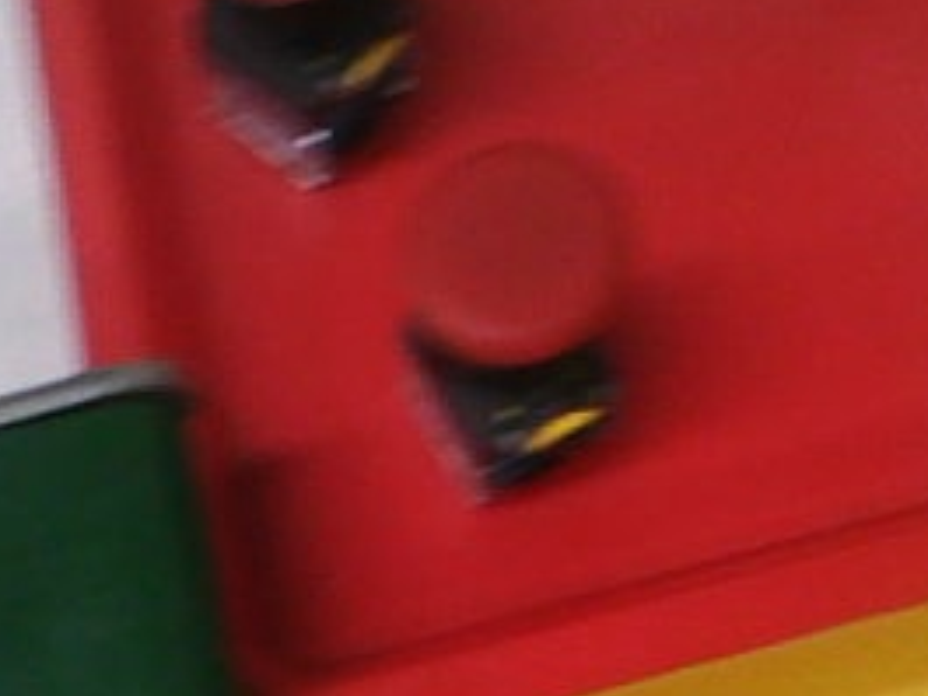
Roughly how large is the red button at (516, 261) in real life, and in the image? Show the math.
Physical size ≈ 3.8 cm
Endpoints: (516, 145), (516, 365)
Size in pixels = 365 - 145 = 220 px
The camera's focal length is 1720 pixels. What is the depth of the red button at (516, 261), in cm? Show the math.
Depth = focal length * physical size / size in pixels = 1720 * 3.8 / 220 = 29.7 cm
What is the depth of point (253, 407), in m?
0.355
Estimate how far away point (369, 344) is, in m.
0.359
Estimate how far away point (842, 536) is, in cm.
33.6
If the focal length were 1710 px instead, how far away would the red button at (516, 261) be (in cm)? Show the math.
Depth = focal length * physical size / size in pixels = 1710 * 3.8 / 220 = 29.5 cm
